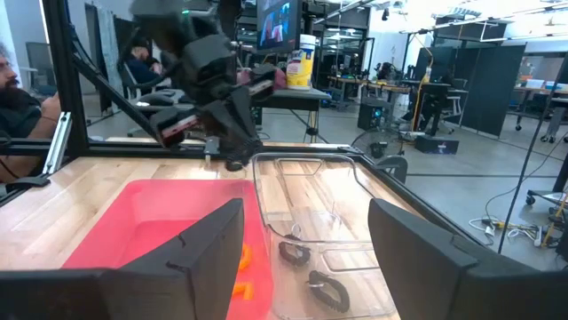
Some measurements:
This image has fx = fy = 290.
the black spring keychain @ 320,279 end-to-end length: 0.059 metres
camera range to the red tray @ 158,205: 0.443 metres
the black spring keychain @ 320,279–the red tray @ 158,205 distance: 0.266 metres
